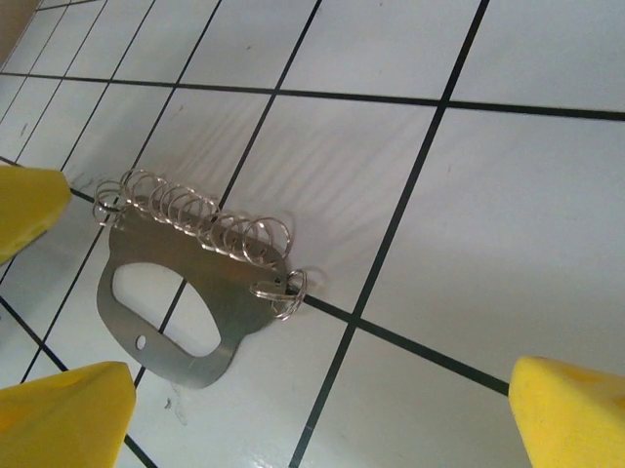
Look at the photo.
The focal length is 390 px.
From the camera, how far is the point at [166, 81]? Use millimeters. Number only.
288

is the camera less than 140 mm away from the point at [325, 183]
No.

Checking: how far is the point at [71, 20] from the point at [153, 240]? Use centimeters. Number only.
37.0

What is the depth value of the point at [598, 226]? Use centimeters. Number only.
12.3

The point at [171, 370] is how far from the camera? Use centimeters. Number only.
19.0

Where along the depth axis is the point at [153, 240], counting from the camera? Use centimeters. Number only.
23.0

